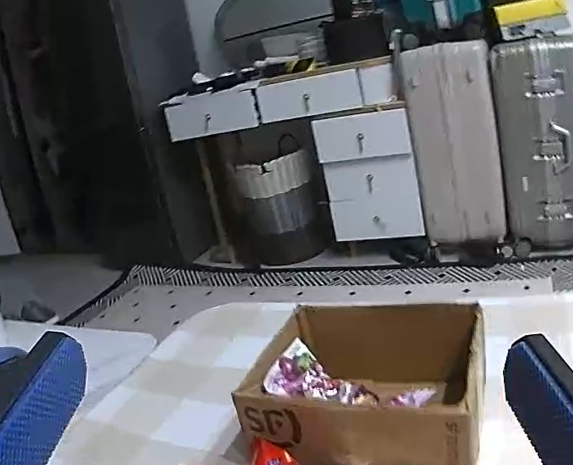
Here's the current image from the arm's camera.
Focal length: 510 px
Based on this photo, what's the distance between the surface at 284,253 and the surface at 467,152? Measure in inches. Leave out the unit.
36.1
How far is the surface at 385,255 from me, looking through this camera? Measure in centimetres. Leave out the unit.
216.6
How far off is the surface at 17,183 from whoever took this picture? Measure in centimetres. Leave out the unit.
297.7
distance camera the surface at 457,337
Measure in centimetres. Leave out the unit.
52.4
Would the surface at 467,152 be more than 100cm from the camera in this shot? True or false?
True
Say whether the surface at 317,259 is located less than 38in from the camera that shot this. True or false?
False
